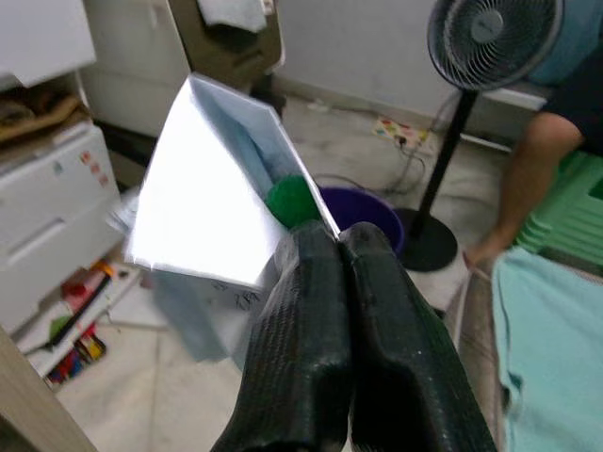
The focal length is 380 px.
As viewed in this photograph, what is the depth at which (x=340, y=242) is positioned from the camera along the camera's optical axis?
0.088 m

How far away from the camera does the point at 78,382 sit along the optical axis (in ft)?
2.793

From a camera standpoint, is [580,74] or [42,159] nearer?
[42,159]

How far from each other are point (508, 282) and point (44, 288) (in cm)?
88.0

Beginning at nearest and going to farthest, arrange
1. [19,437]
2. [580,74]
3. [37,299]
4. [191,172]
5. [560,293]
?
1. [191,172]
2. [19,437]
3. [560,293]
4. [37,299]
5. [580,74]

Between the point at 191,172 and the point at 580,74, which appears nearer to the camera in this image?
the point at 191,172

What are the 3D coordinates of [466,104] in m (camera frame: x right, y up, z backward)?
(0.433, 0.306, -0.990)

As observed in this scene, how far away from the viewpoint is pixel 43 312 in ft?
2.866

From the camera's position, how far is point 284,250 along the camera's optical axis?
87 mm

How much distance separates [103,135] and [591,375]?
981mm

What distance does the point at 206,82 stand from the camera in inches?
4.69

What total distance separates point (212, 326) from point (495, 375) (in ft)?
1.632

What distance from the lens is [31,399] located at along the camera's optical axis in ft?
1.479

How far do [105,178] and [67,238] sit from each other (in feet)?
0.491

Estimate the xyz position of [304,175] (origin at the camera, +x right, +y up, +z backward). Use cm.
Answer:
(0.1, 1.4, -11.7)

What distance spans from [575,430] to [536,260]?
0.931 ft

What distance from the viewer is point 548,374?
0.483 m

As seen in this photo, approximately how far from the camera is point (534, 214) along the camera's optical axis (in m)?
1.188

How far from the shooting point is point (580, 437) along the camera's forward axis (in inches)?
16.84

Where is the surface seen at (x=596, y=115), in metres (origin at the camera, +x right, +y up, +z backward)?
(0.695, 0.249, -0.889)

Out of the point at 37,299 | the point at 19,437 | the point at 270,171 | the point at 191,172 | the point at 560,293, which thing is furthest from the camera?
the point at 37,299

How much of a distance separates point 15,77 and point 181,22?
0.855ft

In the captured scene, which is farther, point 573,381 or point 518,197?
point 518,197
